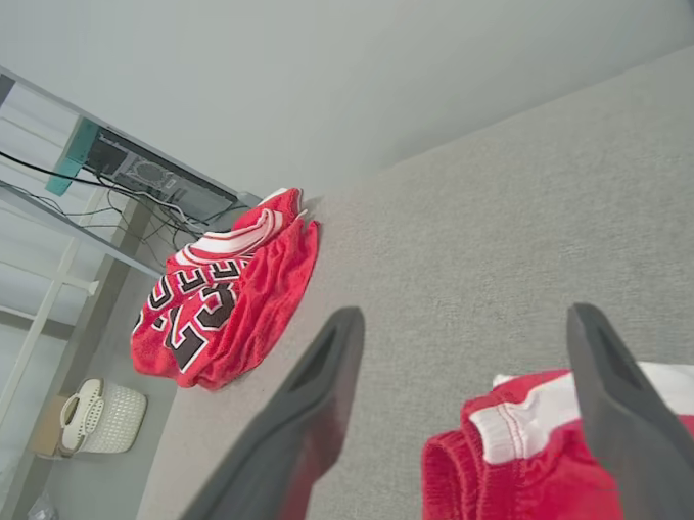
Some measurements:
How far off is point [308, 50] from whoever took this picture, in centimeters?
71
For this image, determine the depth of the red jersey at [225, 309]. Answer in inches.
20
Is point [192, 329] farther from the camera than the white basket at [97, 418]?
nope
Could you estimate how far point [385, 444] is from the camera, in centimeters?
32
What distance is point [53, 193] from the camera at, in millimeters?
1442
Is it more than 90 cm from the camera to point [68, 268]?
yep
